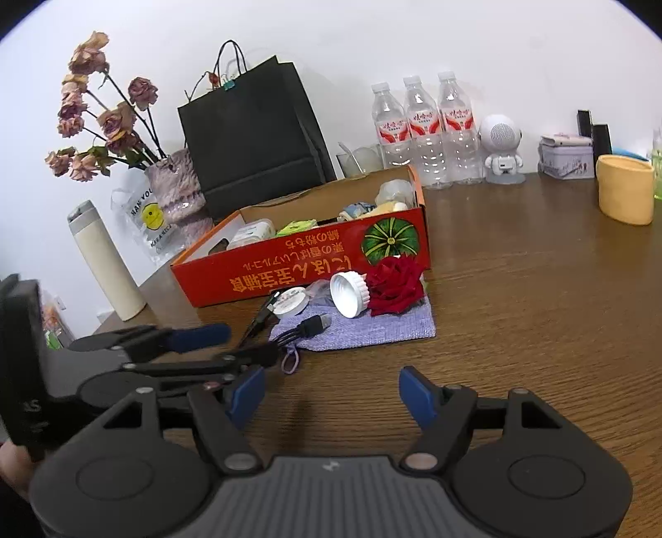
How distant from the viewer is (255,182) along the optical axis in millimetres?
533

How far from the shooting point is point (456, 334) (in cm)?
22.1

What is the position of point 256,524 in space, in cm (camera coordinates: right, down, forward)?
(-1.2, 3.6, 3.9)

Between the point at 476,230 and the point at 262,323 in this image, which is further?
the point at 476,230

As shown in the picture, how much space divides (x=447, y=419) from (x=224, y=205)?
597mm

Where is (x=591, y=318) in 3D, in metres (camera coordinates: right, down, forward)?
(0.202, 0.016, 0.177)

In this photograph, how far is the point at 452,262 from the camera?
30.6 centimetres

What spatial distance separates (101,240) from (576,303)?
63.9 cm

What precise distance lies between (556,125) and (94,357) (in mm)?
775

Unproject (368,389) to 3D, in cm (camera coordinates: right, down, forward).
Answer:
(2.5, 6.3, 20.5)

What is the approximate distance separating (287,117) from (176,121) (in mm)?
343

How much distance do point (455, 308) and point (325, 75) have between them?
516 mm

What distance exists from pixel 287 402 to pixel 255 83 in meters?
0.509

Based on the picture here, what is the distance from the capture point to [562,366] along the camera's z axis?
15.9 centimetres

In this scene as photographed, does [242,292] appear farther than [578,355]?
Yes

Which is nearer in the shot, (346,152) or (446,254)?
(446,254)

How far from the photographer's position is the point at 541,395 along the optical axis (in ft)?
0.494

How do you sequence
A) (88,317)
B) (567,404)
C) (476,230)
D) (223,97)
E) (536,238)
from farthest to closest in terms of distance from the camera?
(88,317), (223,97), (476,230), (536,238), (567,404)

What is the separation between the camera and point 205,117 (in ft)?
1.581

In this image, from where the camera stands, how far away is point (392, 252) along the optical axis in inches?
11.88

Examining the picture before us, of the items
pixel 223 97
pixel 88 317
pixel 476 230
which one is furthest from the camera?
pixel 88 317

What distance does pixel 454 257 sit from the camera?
31.2 cm

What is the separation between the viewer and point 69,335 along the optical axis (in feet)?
4.315
